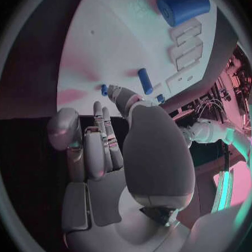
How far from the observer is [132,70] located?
0.132 meters

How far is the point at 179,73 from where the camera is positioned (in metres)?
0.160

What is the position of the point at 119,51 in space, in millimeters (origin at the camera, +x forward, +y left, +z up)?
(91, 10, 87)

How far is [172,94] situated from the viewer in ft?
0.980

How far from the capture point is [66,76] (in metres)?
0.088

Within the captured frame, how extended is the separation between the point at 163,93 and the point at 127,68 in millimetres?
186

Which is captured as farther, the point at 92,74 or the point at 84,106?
the point at 84,106

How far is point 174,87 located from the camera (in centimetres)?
22.8

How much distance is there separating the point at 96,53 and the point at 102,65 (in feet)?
0.073

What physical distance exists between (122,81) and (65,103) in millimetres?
136

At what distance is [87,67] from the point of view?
0.094 metres

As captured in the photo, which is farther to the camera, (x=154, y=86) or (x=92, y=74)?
(x=154, y=86)

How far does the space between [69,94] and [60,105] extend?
4.1 cm

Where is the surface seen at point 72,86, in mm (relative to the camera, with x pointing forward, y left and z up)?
(108, 97, 57)

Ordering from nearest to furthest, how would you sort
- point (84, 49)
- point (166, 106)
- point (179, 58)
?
point (84, 49) → point (179, 58) → point (166, 106)

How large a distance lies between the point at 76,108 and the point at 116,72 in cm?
12.7

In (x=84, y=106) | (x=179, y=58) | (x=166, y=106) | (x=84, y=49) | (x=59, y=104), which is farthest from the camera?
(x=166, y=106)

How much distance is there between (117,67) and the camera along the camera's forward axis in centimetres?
11.6

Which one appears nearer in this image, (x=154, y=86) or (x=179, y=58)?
(x=179, y=58)

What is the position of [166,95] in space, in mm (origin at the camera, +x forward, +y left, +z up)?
(278, -170, 101)

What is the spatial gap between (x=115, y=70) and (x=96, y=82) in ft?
0.131

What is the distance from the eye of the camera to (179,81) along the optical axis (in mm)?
191

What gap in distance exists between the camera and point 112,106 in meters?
0.236
